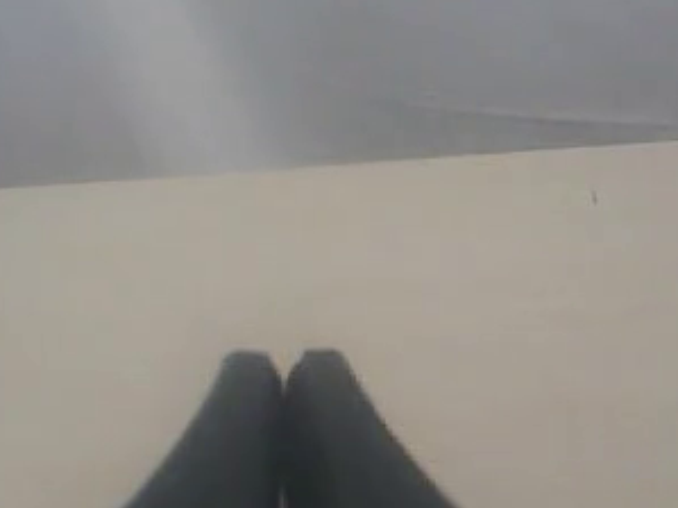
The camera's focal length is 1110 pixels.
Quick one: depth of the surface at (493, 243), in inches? 24.5in
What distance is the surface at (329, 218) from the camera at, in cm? 65.4cm
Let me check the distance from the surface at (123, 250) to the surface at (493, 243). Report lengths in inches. 8.1in
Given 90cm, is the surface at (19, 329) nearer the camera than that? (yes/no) yes
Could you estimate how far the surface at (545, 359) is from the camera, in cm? 52.6cm
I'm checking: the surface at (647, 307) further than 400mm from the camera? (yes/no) yes
